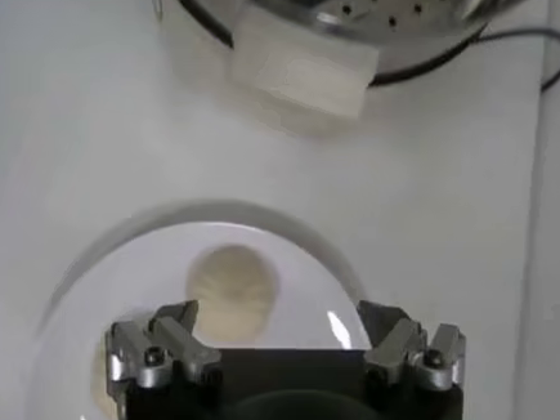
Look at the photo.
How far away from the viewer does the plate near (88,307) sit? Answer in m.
Approximately 0.35 m
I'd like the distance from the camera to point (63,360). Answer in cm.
Approximately 35 cm
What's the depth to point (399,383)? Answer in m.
Approximately 0.15 m
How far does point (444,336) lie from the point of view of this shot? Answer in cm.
Approximately 17 cm
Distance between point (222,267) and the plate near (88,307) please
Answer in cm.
Approximately 12 cm
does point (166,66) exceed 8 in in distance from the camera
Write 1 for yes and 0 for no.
1
